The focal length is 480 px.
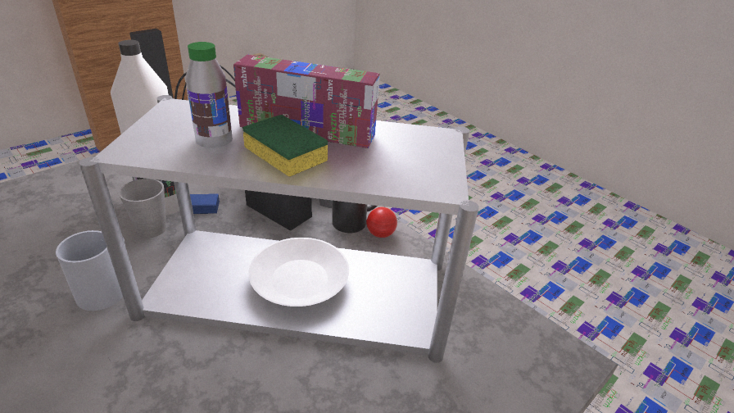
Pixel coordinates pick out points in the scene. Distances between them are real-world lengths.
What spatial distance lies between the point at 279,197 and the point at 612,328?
1.72 metres

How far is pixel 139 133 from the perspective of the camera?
62.7cm

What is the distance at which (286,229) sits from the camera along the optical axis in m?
0.91

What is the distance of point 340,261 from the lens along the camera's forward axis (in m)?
0.79

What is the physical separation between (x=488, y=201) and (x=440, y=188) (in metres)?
2.24

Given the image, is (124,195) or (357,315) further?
(124,195)

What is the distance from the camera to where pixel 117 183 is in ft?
3.26

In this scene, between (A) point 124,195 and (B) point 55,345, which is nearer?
(B) point 55,345

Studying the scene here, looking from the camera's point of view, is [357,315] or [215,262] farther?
[215,262]

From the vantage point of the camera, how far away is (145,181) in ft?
2.82

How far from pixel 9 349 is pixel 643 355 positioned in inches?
80.69

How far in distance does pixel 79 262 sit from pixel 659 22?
2719 millimetres

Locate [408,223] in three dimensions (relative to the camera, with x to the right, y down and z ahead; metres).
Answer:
(0.215, 0.087, 2.516)

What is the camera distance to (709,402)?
1.75 metres

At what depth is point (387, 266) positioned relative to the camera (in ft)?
2.68

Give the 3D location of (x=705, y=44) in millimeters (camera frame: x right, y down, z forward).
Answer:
(1600, -764, 2284)

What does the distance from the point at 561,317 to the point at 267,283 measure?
5.425ft

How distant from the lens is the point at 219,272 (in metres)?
0.78

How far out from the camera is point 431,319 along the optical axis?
2.385 feet

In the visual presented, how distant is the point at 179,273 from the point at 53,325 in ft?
0.60

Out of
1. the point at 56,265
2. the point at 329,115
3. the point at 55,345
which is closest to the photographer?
the point at 329,115

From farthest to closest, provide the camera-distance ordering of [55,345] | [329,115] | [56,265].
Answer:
[56,265], [55,345], [329,115]

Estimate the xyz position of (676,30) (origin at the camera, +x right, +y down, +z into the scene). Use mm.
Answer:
(1507, -856, 2356)
